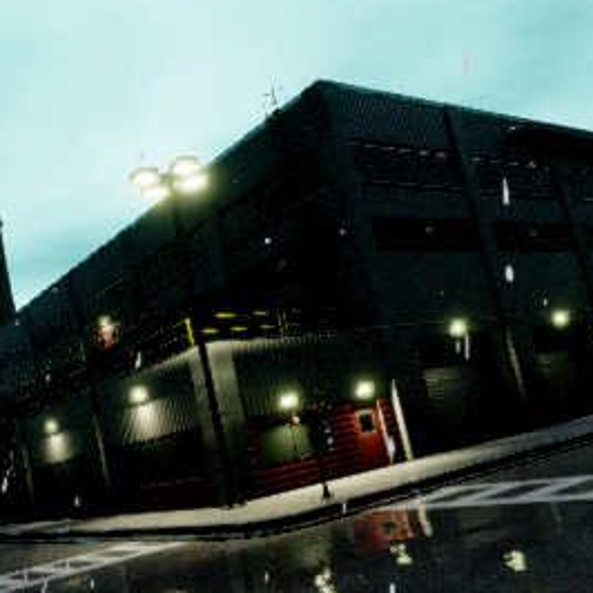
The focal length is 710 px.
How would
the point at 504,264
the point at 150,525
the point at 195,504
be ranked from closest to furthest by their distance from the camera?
the point at 150,525 → the point at 195,504 → the point at 504,264

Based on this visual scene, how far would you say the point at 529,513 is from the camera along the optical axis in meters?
12.0

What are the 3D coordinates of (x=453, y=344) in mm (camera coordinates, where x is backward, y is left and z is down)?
(-30649, -6136, 2105)

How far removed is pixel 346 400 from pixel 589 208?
74.0 ft

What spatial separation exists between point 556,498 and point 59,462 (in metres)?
22.7

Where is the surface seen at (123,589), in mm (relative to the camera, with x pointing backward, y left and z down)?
(-11078, 2830, 4800)

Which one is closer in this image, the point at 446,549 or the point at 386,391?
the point at 446,549

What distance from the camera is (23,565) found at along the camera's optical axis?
16967 mm

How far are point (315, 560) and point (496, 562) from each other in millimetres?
3046

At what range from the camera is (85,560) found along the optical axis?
15.7m

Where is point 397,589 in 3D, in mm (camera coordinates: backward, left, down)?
(-8243, -1086, 3351)

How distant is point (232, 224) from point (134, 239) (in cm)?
873

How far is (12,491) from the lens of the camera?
110 ft

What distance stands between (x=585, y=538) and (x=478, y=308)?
22.9 metres

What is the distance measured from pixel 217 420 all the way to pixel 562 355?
21.4m

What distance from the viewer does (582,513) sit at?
11237mm

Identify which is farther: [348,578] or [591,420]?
[591,420]

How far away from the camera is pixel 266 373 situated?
23.1 m

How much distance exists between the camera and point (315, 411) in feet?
56.0

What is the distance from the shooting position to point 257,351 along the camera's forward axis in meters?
23.1

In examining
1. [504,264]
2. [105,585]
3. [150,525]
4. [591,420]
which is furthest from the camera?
[504,264]

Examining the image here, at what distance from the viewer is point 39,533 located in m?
23.4

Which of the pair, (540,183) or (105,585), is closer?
(105,585)
